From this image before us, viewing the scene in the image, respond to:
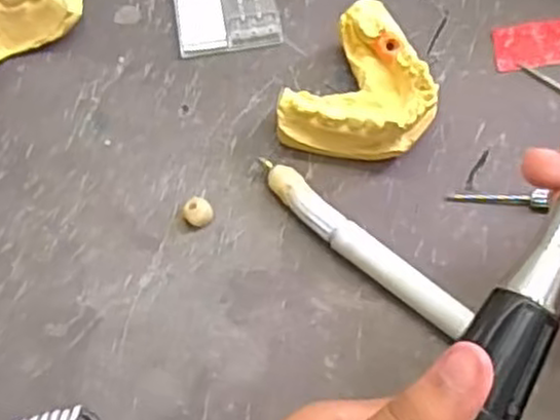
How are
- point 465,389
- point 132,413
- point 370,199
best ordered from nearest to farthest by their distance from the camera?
point 465,389 < point 132,413 < point 370,199

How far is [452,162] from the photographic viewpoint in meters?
0.302

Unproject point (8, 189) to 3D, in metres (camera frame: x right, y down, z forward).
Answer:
(-0.107, -0.008, 0.300)

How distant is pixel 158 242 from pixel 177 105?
0.060 metres

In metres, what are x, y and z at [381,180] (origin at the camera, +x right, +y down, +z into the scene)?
(0.040, -0.012, 0.300)

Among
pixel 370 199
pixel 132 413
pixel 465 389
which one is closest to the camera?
pixel 465 389

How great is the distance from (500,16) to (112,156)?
175mm

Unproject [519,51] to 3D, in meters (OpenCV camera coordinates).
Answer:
(0.100, -0.066, 0.319)

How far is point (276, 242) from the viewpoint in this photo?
0.951 ft

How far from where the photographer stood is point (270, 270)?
286 mm

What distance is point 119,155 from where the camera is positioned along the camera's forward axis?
30.4cm

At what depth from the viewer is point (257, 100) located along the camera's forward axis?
0.314 metres

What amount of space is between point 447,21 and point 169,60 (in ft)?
0.393

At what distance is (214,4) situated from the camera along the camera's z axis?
1.077 ft

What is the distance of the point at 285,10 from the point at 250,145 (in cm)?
6.5

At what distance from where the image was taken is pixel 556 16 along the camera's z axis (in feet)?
1.072

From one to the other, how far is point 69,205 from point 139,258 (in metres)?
0.036

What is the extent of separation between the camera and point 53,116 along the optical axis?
0.311 m

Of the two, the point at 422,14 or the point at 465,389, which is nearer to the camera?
the point at 465,389

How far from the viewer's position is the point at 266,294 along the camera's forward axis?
0.283 meters

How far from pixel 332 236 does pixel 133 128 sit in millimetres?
94

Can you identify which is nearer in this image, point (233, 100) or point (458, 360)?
point (458, 360)

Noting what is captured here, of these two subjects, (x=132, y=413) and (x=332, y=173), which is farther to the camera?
(x=332, y=173)
